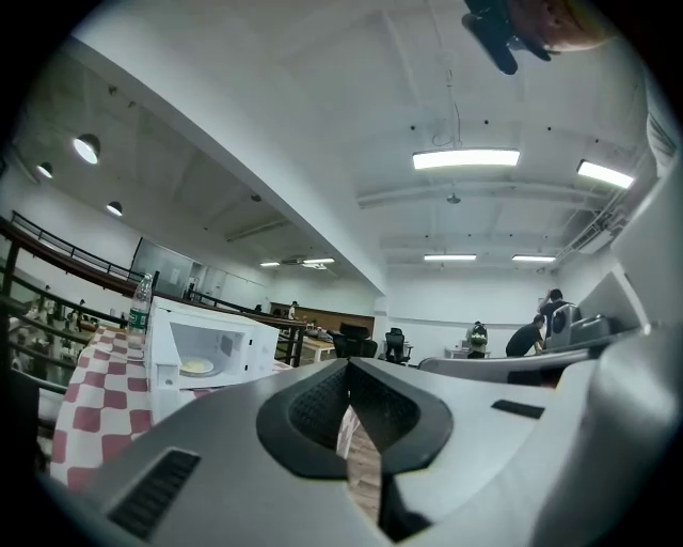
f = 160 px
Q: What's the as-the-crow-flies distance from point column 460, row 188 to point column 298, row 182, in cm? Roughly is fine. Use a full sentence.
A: The direct distance between point column 460, row 188 and point column 298, row 182 works out to 263 cm.
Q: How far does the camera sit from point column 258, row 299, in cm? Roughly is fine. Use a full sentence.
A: The camera sees point column 258, row 299 at a depth of 556 cm.
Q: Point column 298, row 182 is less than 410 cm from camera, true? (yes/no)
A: Yes
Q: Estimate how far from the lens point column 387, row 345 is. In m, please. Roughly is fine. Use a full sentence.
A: The estimated depth of point column 387, row 345 from the camera is 3.52 m.
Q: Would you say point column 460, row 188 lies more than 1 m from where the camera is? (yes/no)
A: Yes
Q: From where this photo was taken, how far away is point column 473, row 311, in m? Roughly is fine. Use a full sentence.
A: Measured from the camera, point column 473, row 311 is 3.75 m away.
